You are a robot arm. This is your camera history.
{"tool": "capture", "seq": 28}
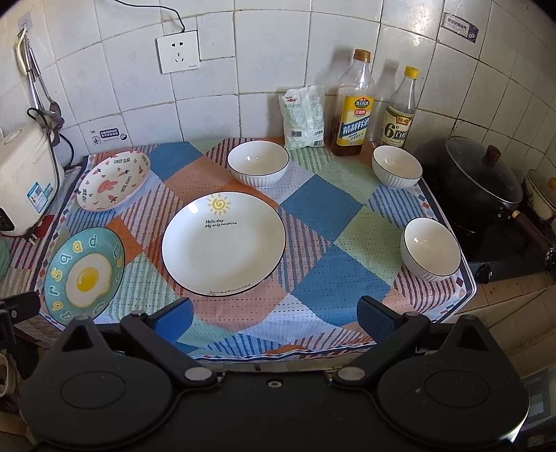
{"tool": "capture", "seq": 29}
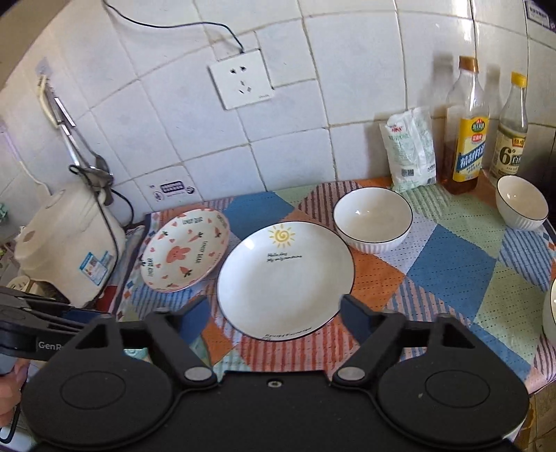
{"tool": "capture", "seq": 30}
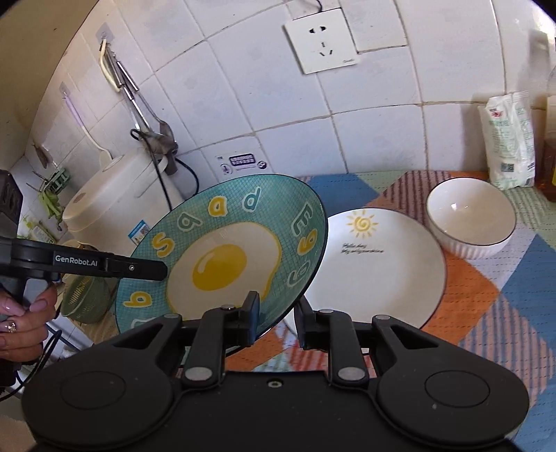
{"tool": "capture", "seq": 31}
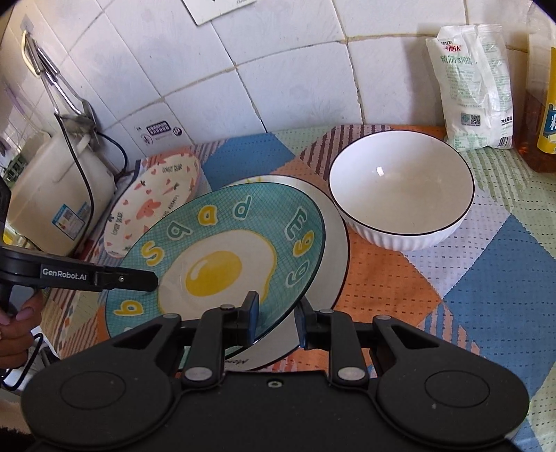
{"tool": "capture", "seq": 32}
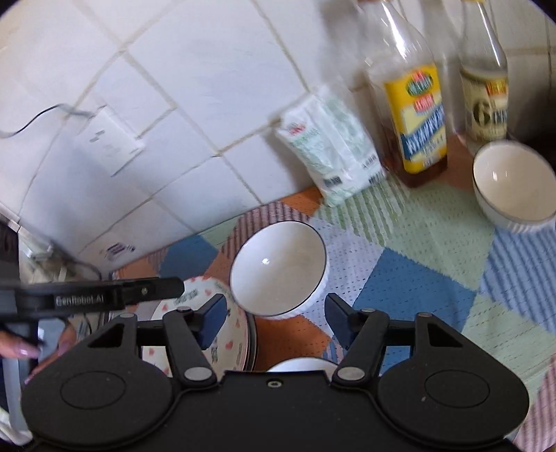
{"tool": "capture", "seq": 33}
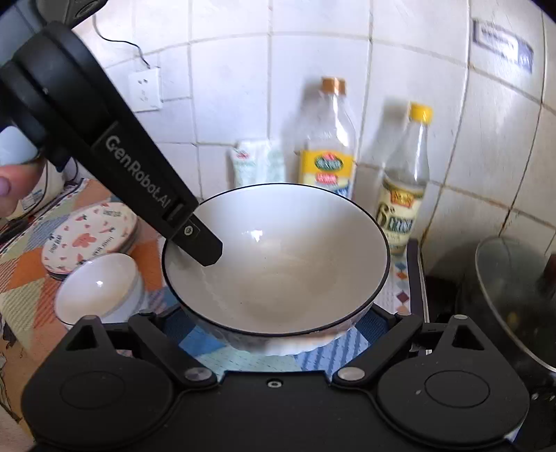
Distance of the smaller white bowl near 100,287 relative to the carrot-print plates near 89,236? 20.0cm
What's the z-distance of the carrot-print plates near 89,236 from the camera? 39.8cm
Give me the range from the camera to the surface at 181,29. 32.5cm
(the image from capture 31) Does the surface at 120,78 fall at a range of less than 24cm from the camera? No
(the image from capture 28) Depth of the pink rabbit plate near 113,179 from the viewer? 53.2cm
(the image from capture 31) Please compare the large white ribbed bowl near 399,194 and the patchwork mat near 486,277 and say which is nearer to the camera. The patchwork mat
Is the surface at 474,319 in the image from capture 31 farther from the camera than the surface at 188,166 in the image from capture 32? No
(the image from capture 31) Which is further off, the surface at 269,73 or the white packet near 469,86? The surface at 269,73
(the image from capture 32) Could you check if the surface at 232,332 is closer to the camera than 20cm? No
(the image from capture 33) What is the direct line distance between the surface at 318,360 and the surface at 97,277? 28.3cm
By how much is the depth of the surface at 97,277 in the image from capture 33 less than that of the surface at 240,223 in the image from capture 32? 16.9cm
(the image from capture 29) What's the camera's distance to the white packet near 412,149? 38.5cm
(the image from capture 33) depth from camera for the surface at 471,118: 27.0cm
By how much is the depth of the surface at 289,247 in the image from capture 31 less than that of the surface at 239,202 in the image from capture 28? 27.8cm
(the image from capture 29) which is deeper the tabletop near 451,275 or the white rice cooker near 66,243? The white rice cooker
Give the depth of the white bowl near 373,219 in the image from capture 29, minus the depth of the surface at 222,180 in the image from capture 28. -13.4cm
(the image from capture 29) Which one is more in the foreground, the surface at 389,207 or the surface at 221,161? The surface at 389,207
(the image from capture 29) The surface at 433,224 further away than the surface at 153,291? No
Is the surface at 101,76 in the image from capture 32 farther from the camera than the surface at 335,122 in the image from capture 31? No
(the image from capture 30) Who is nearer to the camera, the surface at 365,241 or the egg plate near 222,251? The egg plate near 222,251
